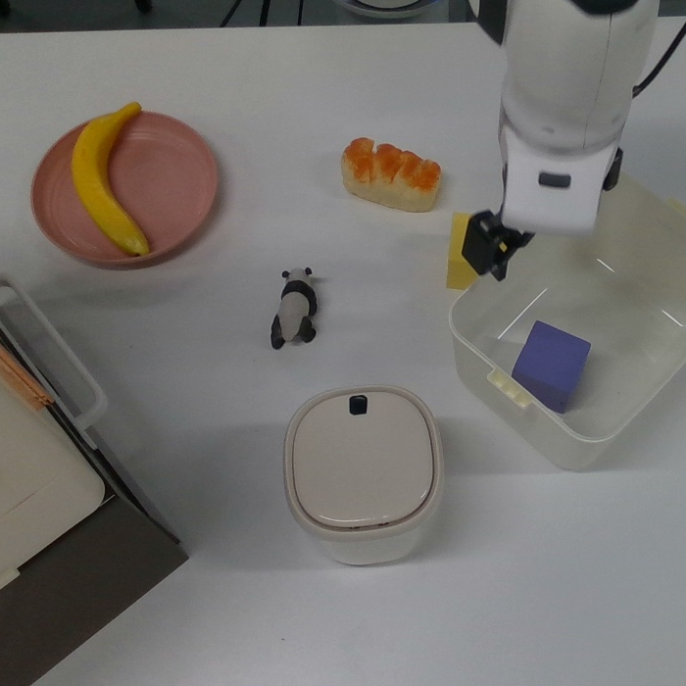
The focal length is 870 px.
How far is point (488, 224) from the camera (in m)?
0.685
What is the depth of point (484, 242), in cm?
69.1
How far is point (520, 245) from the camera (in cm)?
72.1
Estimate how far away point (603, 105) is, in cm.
53.7
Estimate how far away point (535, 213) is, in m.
0.584
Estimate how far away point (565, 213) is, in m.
0.583
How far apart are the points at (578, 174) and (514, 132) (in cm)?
5.1
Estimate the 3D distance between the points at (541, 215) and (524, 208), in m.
0.012
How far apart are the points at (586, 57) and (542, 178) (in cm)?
10.6
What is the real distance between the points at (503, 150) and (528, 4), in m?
0.131
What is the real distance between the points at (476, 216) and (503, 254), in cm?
5.5
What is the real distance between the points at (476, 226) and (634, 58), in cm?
21.3
